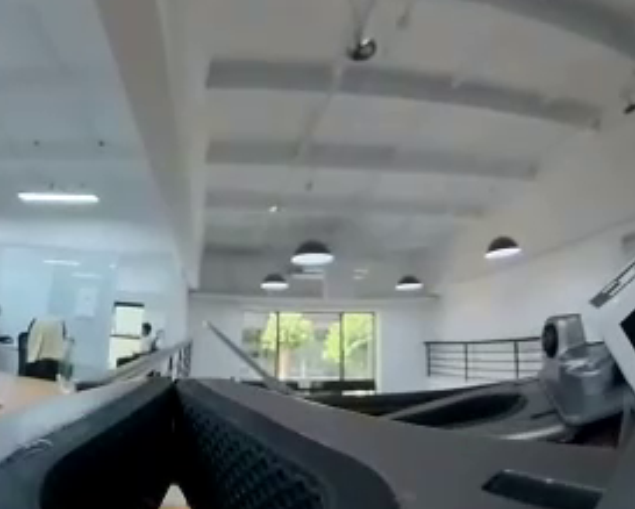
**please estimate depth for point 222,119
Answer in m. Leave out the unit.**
3.97

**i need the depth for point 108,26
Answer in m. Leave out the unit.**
0.89

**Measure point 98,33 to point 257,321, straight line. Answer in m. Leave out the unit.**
5.25

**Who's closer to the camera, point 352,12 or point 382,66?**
point 352,12

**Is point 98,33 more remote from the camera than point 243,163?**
no

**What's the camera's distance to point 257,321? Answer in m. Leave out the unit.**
6.38

